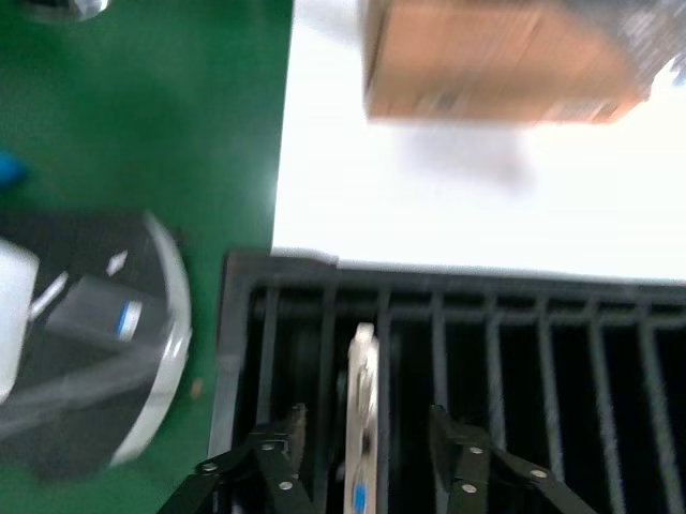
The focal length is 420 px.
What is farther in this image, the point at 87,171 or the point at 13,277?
the point at 87,171

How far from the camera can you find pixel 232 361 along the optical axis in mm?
259

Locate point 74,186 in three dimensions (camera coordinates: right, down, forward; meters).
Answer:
(-0.775, -0.209, 1.191)

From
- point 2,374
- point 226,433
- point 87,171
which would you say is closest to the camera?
point 226,433

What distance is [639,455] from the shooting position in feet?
0.98

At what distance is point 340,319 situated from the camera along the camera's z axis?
1.003 ft

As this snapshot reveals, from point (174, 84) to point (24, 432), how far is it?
1.02 m

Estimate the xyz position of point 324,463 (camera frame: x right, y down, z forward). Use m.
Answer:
(-0.014, 0.136, 0.279)

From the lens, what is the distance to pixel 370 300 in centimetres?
30.4

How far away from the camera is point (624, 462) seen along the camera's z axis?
1.010 feet

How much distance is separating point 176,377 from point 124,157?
2.308 ft

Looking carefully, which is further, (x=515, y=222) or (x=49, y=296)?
(x=49, y=296)

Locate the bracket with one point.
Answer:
(362, 413)

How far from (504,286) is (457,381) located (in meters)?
0.09

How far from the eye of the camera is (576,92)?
0.45 meters

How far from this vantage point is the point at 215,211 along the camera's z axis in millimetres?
1194

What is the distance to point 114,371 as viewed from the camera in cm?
81.3

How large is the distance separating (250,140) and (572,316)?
1133 millimetres
